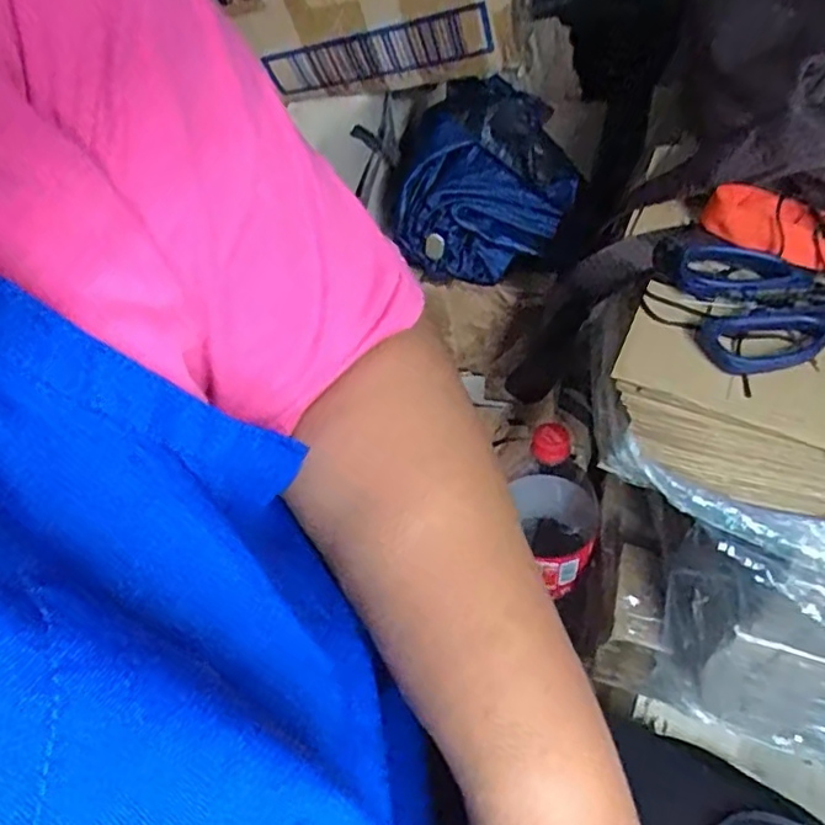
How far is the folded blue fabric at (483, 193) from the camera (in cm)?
56.5
